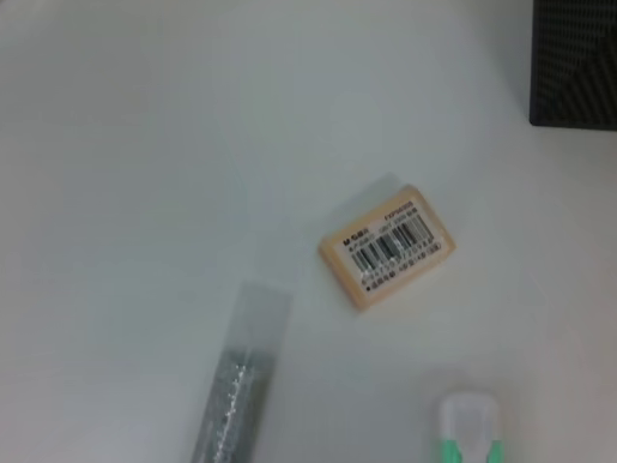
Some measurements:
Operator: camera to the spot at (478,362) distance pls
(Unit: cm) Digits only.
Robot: 20.1
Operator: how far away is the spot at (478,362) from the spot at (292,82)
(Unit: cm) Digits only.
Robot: 9.7
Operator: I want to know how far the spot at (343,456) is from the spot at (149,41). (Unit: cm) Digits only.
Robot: 13.3
